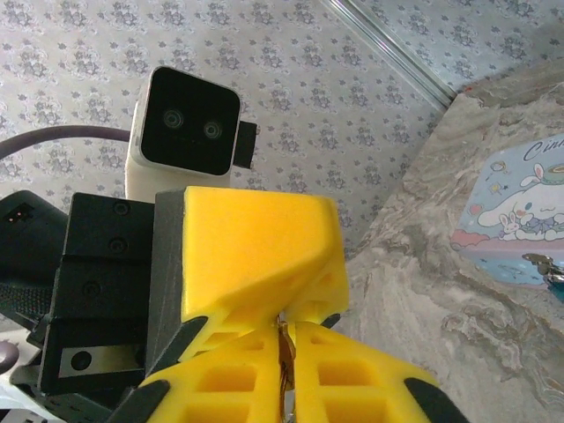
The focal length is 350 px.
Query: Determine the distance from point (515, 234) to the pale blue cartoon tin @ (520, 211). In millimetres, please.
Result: 24
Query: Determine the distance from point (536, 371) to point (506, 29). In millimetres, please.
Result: 483
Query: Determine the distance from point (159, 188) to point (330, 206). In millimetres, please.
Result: 83
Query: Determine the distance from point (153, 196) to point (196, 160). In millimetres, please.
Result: 22
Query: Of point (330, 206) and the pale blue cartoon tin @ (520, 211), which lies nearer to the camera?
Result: point (330, 206)
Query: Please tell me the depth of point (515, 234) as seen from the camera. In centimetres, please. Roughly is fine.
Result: 29
